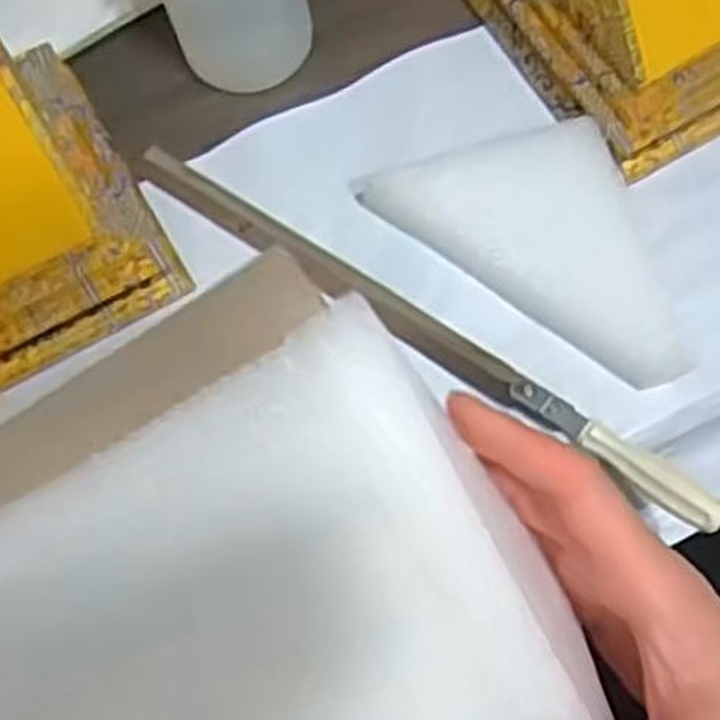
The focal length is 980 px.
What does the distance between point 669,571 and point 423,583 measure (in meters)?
0.080

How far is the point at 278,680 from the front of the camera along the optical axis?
10.78 inches

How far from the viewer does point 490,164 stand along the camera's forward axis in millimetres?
521

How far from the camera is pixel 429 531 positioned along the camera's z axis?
271mm

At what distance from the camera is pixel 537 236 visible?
510 mm

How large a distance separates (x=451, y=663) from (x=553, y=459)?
68 millimetres

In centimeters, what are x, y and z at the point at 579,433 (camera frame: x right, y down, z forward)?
(10.9, 3.7, 47.5)

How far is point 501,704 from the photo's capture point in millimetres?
267

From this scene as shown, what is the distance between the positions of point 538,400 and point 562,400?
0.039ft

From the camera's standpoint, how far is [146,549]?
27.9cm

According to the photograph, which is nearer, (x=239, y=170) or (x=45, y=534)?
(x=45, y=534)

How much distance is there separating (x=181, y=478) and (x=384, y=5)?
1.393ft

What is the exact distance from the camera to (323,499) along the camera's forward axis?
0.902 feet

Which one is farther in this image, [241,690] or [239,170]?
[239,170]

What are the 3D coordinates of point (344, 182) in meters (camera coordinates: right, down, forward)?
(-0.007, -0.096, 0.566)

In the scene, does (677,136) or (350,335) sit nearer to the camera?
(350,335)

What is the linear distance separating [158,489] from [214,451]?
0.064ft

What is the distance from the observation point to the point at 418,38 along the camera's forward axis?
60.5cm

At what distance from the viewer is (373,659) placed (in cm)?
27.3

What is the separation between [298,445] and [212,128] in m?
0.359

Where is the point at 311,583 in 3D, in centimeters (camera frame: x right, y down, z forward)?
(-1.3, 6.4, 27.4)
